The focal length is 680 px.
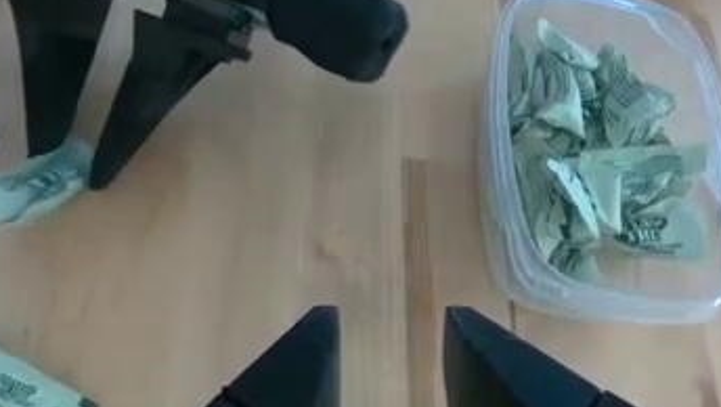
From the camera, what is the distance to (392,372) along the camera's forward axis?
0.256 metres

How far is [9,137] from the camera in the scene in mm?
266

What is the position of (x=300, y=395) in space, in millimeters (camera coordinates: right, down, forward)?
(-7, 21, 74)

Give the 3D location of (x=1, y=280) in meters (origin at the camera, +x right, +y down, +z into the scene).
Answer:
(-0.129, 0.028, 0.241)

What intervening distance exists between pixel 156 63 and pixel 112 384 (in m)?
0.112

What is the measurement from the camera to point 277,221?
0.899 ft

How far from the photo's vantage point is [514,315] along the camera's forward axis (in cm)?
27.7

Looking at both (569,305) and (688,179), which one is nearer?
(569,305)

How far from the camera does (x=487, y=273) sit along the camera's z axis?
28.2cm

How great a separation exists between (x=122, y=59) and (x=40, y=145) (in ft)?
0.190

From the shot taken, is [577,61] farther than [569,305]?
Yes

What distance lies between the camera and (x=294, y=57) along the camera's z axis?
12.29 inches

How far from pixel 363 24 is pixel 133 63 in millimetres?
84

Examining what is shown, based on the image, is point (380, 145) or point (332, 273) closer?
point (332, 273)

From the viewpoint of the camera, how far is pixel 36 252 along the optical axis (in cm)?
24.8

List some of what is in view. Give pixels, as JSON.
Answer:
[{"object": "clear container", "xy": [499, 103]}]

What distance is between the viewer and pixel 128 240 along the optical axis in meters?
0.258
